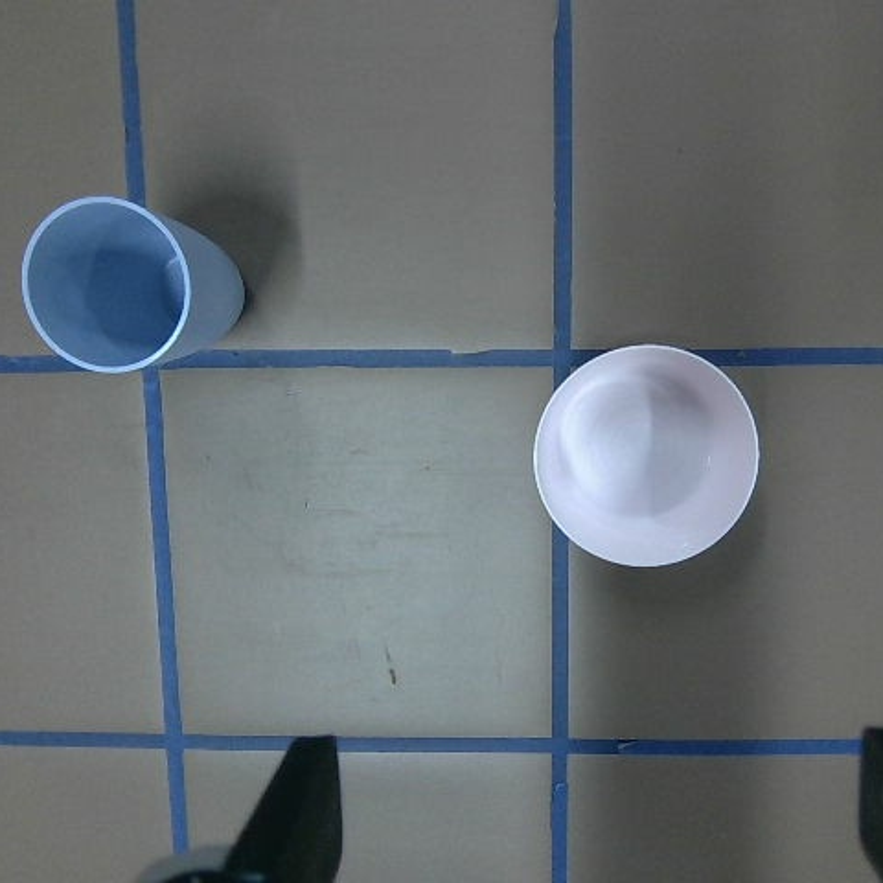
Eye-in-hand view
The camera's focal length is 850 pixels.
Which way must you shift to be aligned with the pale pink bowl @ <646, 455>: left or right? Going by the photo, right.
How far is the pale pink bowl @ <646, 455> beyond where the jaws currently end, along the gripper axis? That'd be 334 mm.
